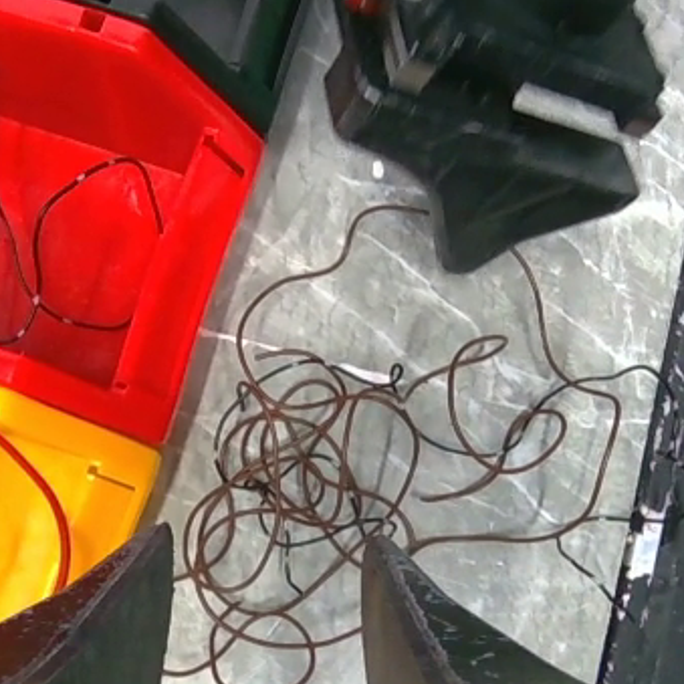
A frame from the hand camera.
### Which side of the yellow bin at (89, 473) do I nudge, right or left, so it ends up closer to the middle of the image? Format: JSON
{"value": "left"}

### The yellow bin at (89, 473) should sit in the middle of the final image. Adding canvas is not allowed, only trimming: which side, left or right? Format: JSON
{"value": "right"}

